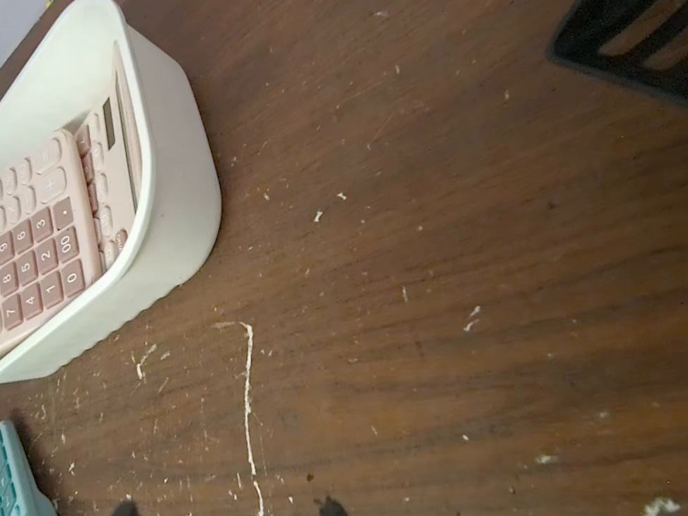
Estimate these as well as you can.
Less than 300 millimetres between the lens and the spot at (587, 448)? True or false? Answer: true
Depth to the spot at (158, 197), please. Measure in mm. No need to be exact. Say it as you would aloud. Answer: one hundred ninety-nine millimetres
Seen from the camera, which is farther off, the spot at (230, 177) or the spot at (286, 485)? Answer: the spot at (230, 177)
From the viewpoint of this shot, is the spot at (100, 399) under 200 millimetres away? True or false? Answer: false
